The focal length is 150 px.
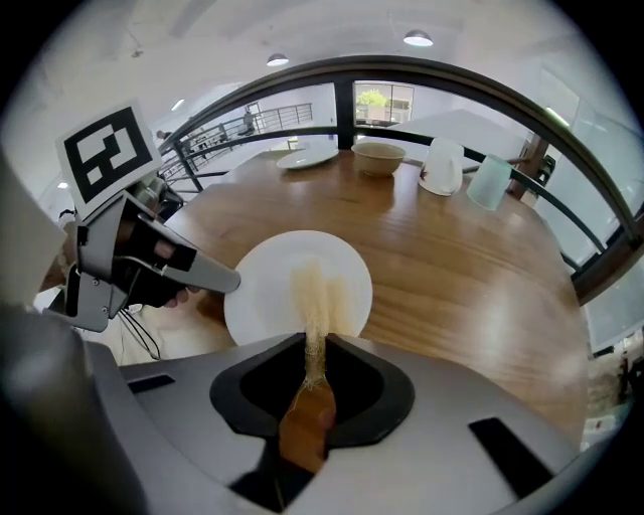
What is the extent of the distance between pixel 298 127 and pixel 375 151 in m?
0.39

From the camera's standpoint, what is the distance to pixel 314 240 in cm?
18.2

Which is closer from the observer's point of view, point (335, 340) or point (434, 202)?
point (335, 340)

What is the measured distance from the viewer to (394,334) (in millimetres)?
121

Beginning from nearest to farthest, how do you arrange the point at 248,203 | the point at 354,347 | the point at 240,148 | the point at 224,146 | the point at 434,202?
1. the point at 354,347
2. the point at 434,202
3. the point at 248,203
4. the point at 224,146
5. the point at 240,148

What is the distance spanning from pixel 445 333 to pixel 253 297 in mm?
194

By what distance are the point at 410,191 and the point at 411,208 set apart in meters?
0.06

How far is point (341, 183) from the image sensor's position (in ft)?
0.93

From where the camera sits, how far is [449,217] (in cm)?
20.1

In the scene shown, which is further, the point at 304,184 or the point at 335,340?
the point at 304,184

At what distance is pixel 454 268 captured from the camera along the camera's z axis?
0.492 feet

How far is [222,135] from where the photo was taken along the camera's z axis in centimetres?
293.1

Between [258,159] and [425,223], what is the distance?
555 millimetres

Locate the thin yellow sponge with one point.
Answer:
[314, 296]

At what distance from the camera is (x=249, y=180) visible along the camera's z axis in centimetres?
35.6

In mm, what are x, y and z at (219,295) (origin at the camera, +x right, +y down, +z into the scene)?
(-121, 42, 162)

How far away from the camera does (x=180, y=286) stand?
127 mm

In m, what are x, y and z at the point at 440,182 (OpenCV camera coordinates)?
(0.219, -0.142, 0.221)
